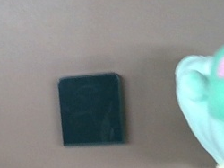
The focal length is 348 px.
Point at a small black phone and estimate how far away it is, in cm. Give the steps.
Position in the image: (92, 109)
Opposite edges: (90, 75), (95, 145)
Span in pixels = √((95 − 90)² + (145 − 75)²) = 70 px
Real span ≈ 8.2 cm
Depth = focal length × real span ÷ span in pixels = 348 × 8.2 ÷ 70 = 40.8 cm
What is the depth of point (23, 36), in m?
0.414
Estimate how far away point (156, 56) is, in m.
0.388
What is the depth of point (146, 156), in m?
0.413
